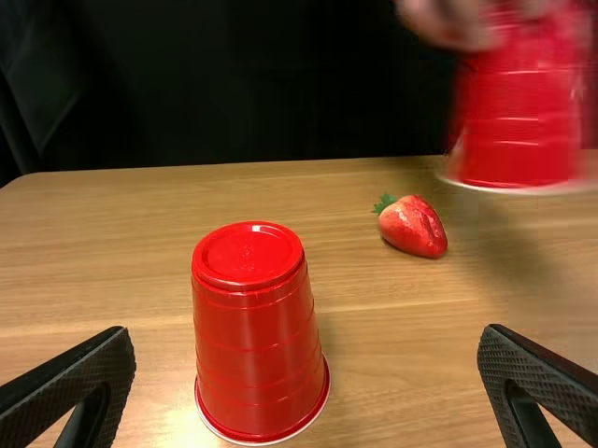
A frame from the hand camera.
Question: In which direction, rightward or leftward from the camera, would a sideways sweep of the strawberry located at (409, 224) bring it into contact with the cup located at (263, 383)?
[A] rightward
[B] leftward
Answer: B

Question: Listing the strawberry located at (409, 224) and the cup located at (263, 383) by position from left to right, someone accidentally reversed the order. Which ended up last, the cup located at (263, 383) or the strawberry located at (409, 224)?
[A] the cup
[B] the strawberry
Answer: A

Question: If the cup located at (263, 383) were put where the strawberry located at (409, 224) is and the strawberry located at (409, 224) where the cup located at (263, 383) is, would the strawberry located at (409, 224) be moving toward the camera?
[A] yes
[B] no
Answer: A

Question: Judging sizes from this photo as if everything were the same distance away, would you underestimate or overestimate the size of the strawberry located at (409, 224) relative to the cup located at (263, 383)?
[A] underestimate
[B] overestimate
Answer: A

